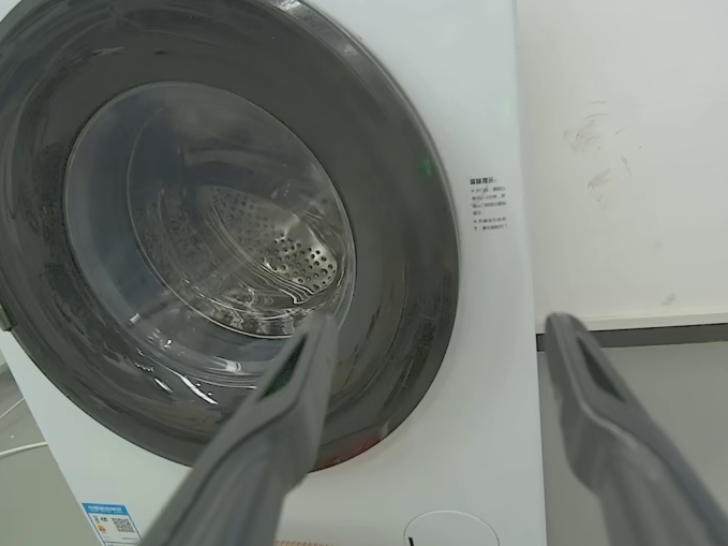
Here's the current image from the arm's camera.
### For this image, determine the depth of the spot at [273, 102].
0.439 m

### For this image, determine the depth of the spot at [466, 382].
0.515 m

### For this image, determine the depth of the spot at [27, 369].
0.655 m

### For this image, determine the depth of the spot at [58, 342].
0.586 m

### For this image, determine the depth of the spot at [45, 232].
0.560 m

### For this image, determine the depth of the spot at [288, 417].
0.087 m

